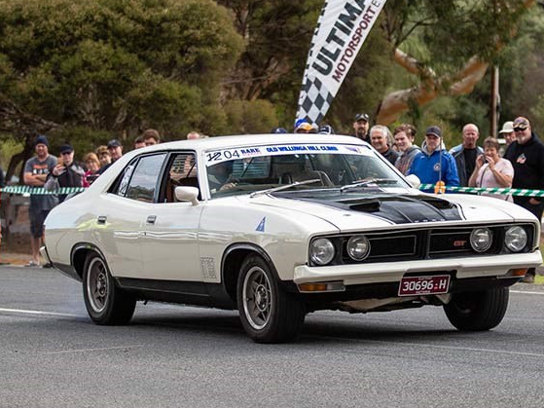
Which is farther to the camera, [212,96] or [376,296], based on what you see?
[212,96]

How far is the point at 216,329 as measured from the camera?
38.5 ft

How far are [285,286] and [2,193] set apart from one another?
1776 cm

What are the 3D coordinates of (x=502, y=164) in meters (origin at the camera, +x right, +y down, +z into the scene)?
(2.78, -0.48, 16.91)

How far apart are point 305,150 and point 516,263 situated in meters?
1.99

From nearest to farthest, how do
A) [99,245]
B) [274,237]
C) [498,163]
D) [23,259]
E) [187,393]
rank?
[187,393], [274,237], [99,245], [498,163], [23,259]

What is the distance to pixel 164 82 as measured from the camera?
2963cm

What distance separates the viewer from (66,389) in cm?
852

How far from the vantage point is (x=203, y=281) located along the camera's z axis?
1073 centimetres

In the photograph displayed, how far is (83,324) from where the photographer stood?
1249 centimetres

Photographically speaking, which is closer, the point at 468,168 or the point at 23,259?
the point at 468,168

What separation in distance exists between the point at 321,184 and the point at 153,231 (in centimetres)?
145

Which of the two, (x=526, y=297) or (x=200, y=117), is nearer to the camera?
(x=526, y=297)

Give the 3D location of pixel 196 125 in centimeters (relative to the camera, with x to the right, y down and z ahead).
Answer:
(-164, -171, 3057)

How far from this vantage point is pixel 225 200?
421 inches

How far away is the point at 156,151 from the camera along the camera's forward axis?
12.0 meters

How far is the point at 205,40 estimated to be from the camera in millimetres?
30382

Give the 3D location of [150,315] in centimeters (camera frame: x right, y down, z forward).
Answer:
(-114, 105, 1332)

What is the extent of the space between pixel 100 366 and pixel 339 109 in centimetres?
2891

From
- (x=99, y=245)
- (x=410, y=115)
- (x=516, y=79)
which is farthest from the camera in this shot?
(x=516, y=79)

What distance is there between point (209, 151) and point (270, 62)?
26650 millimetres

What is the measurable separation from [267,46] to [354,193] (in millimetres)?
26700

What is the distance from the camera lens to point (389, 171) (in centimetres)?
1132
